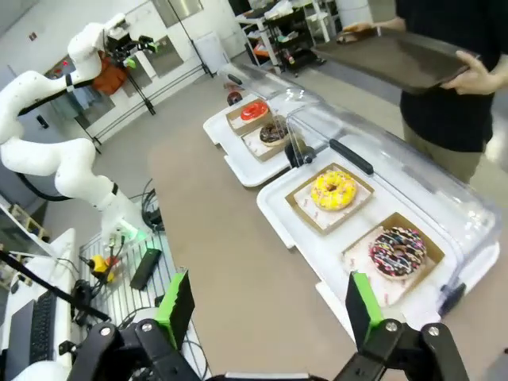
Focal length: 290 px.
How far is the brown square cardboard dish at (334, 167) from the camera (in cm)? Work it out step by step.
Real size ≈ 14.8 cm
Edges: (302, 219), (357, 176)
Size in the image = √((357 - 302)² + (219 - 176)²) = 70 px
Distance = focal length × real size / size in the image = 290 × 14.8 / 70 = 61.3 cm
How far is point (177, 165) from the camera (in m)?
0.941
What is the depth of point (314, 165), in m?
0.659
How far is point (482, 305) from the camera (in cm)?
33.3
